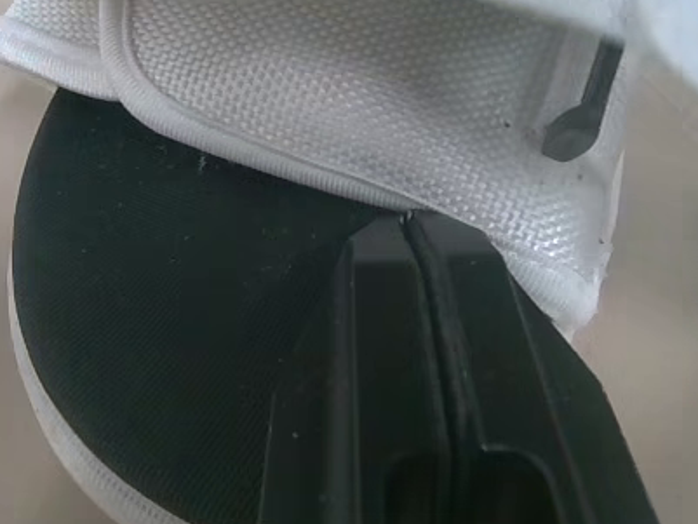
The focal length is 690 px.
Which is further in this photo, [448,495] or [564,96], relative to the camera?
[564,96]

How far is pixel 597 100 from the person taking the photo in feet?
0.300

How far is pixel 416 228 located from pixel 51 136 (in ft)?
0.222

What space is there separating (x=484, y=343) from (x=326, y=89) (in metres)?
0.047

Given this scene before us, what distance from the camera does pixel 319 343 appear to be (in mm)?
65

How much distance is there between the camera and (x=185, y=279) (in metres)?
0.099

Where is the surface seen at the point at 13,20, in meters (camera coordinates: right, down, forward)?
(-0.061, -0.044, 0.119)

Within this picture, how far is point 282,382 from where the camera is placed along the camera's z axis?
0.208ft

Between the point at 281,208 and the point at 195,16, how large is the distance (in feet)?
0.102

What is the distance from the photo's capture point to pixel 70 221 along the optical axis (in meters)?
0.103

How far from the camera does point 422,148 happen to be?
0.311 ft

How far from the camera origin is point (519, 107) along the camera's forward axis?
96 millimetres

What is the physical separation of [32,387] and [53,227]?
25 millimetres

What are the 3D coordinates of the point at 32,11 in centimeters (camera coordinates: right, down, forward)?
(-5.6, -4.4, 11.6)

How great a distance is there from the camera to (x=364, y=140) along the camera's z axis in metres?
0.094

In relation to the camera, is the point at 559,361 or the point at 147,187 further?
the point at 147,187

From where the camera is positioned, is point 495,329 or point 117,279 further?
point 117,279

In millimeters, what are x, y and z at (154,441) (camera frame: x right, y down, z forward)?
(-26, 24, 94)

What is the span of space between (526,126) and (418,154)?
0.017 meters

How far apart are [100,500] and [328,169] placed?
0.057 metres

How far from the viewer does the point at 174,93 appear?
0.095m
